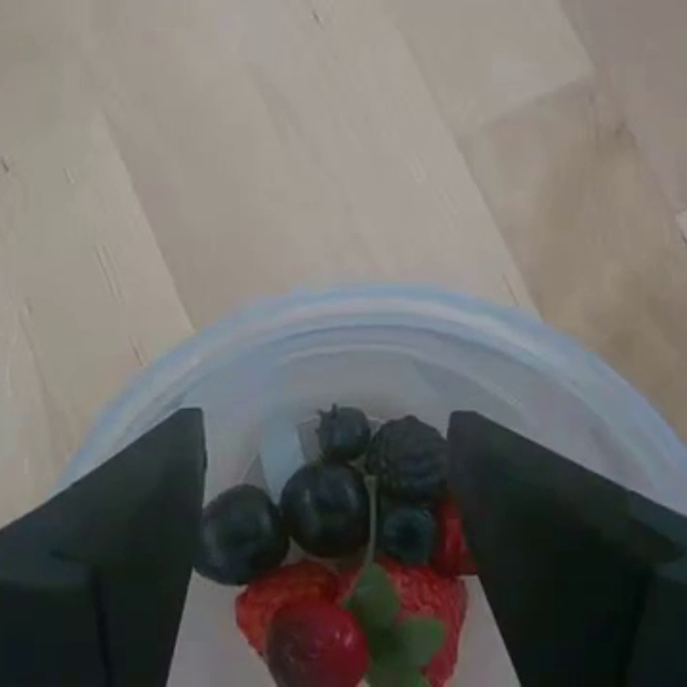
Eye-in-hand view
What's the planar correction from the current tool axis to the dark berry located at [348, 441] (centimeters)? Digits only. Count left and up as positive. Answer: -0.6, -2.0
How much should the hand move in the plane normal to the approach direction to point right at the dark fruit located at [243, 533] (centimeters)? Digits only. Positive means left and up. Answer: 1.9, -3.5
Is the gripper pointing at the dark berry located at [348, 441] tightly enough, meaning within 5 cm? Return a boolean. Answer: true
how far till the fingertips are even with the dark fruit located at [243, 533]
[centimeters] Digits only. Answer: 2.1
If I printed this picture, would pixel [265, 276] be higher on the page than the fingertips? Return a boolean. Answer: true
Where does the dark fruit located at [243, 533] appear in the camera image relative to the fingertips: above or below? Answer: below
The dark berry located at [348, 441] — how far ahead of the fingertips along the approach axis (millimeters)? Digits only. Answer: 37
